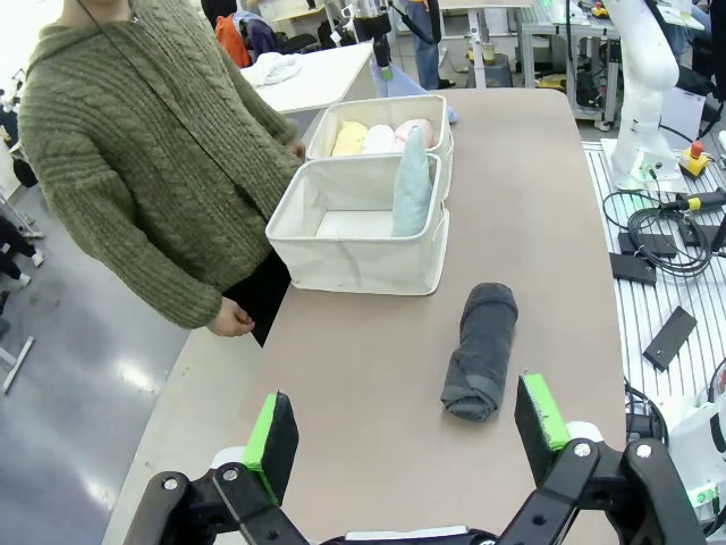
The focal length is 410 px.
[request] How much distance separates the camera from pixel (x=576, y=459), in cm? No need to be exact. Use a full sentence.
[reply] From the viewpoint of this photo, pixel (x=576, y=459) is 8 cm away.
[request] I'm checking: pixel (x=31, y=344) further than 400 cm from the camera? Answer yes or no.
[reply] no
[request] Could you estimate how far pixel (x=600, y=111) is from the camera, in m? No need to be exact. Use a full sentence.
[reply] Pixel (x=600, y=111) is at a depth of 2.26 m.
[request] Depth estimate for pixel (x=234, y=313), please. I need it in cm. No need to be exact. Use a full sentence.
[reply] Seen from the camera, pixel (x=234, y=313) lies at a depth of 73 cm.
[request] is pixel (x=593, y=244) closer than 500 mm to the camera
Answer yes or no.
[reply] no
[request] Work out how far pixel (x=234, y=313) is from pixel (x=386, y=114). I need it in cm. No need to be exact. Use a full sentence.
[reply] The distance of pixel (x=234, y=313) from pixel (x=386, y=114) is about 57 cm.
